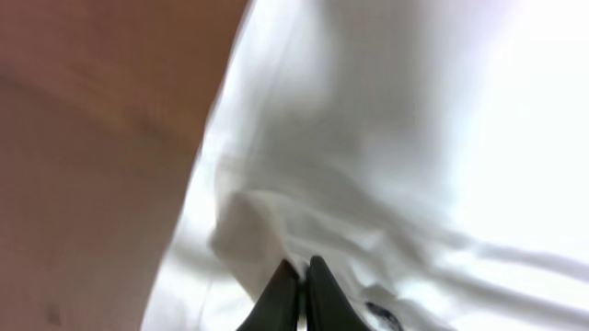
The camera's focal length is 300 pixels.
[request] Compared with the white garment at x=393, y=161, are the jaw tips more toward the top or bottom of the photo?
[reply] bottom
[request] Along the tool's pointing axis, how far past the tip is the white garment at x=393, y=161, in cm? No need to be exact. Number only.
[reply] 7
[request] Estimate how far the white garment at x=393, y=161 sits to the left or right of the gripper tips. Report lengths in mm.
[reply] right: 51
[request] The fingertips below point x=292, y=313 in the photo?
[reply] no
